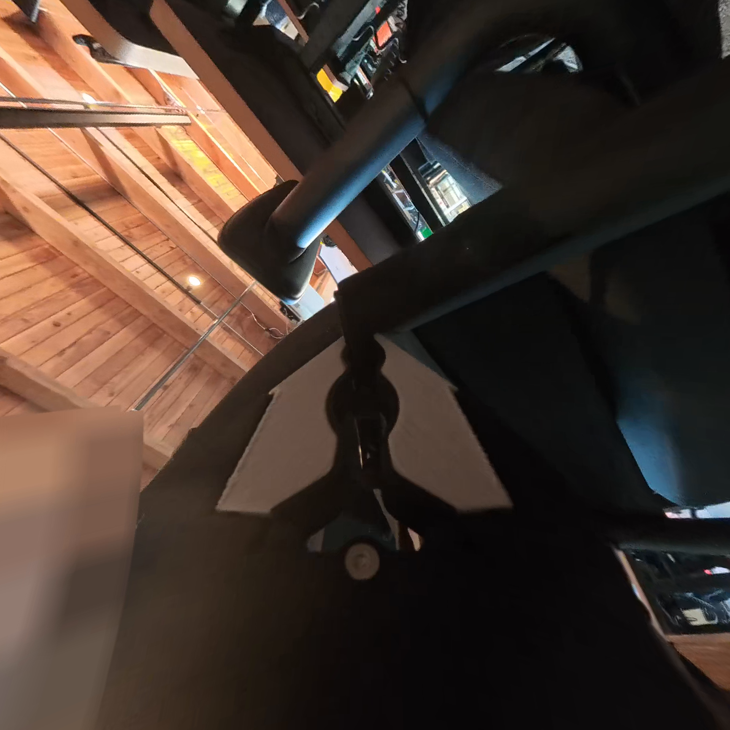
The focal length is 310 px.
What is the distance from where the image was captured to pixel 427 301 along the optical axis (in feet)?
0.441

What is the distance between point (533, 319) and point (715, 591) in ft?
14.404

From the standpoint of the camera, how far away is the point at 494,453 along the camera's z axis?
76 mm

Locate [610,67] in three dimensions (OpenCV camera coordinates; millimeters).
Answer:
(132, -159, 164)

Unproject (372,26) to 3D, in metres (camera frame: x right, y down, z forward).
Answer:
(0.044, -2.028, 1.834)

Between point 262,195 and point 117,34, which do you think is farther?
point 117,34

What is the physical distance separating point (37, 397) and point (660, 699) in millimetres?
3236

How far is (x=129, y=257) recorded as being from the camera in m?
3.353

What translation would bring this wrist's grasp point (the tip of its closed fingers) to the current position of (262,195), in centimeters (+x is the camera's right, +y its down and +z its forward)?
(-11.3, -17.4, 18.8)

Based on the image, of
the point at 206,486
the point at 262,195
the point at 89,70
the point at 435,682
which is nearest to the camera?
the point at 435,682

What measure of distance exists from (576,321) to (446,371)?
3.42 inches

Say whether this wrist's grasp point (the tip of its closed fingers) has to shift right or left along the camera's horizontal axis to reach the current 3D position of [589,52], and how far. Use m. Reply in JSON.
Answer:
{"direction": "right", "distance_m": 0.127}

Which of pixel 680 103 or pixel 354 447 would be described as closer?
pixel 680 103

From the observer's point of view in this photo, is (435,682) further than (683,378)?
No

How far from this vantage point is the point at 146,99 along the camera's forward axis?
478.6cm

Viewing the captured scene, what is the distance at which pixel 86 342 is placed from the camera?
8.680 feet

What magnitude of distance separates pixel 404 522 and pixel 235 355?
4.070 meters

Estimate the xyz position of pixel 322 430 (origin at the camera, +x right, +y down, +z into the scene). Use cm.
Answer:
(-1.1, 1.7, 8.2)

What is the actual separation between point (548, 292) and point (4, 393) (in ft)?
10.877

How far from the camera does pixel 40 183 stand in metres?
2.974

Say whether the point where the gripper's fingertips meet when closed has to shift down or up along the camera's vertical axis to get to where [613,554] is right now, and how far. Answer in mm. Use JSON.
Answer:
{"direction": "down", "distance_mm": 51}

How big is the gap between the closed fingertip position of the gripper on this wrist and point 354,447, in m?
0.054

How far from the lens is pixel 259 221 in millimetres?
303

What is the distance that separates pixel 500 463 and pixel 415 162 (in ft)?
7.969

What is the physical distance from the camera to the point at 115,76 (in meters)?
4.404

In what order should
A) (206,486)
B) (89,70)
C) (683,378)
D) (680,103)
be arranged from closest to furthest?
(206,486)
(680,103)
(683,378)
(89,70)

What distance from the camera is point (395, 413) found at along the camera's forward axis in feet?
0.307
